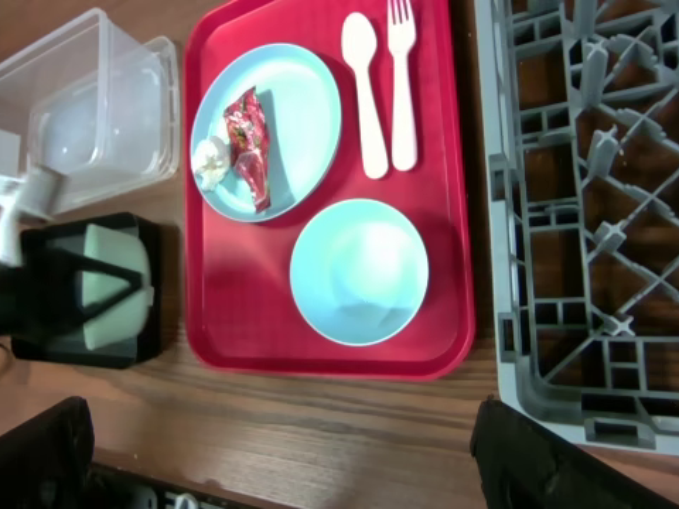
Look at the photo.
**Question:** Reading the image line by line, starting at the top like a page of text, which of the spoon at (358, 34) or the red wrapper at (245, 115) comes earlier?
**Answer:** the spoon

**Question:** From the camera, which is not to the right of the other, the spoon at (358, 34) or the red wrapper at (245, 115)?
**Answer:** the red wrapper

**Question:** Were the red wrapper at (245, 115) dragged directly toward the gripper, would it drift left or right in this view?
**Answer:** right

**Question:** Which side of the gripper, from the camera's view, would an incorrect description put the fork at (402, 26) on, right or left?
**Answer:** left

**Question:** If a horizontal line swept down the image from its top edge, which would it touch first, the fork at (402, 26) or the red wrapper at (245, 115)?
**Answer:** the fork

